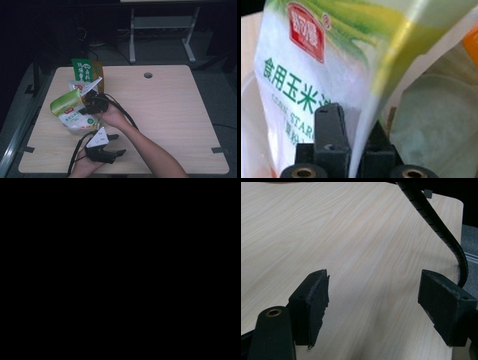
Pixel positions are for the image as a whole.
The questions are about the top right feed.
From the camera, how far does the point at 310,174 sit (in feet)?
0.22

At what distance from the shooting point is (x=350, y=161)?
0.08 meters

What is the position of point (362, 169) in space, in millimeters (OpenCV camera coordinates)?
(1, 21, 76)

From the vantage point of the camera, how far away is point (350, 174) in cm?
7.7

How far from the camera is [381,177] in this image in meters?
0.08

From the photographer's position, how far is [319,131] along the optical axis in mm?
85

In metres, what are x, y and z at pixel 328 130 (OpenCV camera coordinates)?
(-0.009, 0.012, 0.086)

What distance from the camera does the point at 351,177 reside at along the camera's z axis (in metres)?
0.08

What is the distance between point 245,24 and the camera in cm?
33.0

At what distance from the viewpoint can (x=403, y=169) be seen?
0.07m
